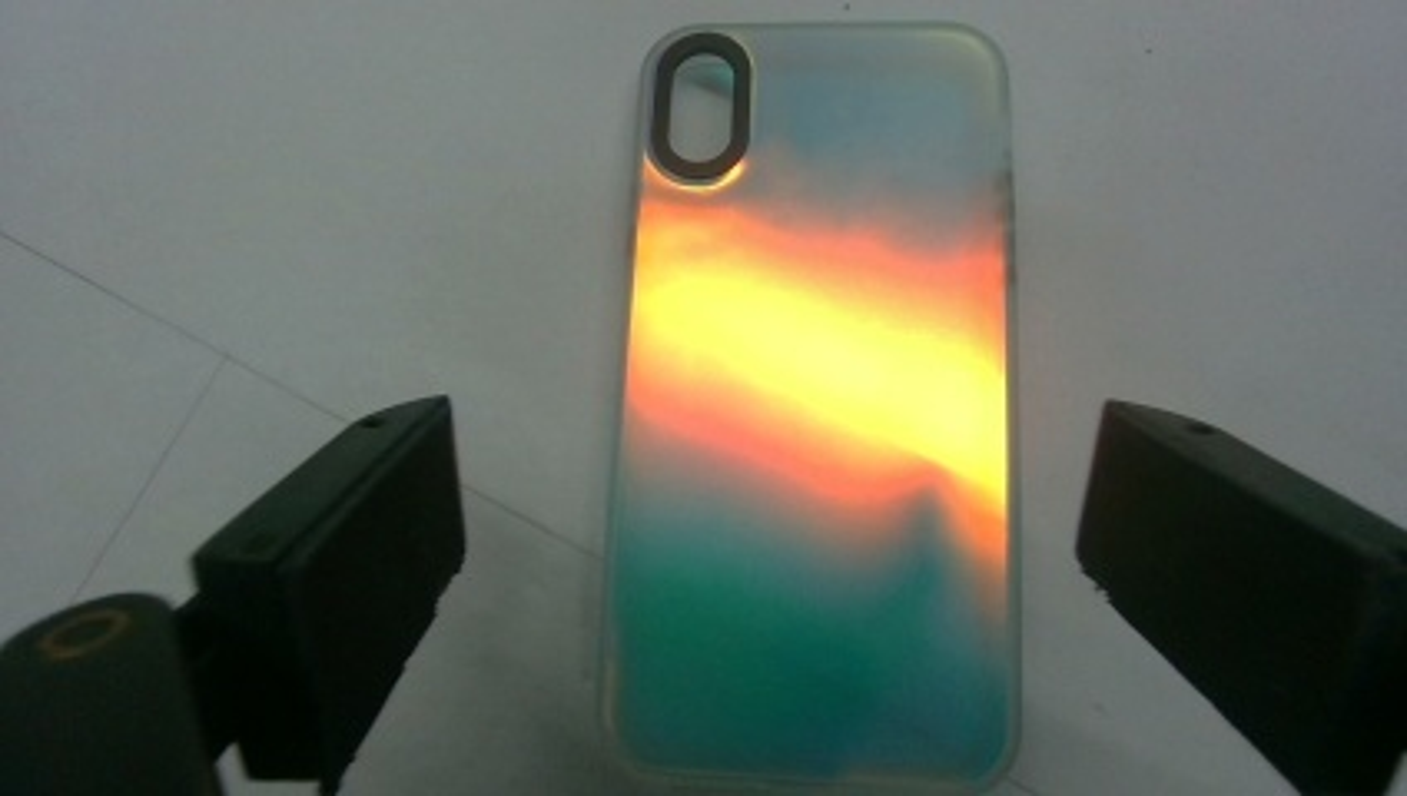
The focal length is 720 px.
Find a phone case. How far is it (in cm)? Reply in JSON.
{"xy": [821, 399], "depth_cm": 14.0}
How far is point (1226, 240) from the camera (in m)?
0.145
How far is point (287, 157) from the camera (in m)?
0.159
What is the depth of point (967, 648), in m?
0.131
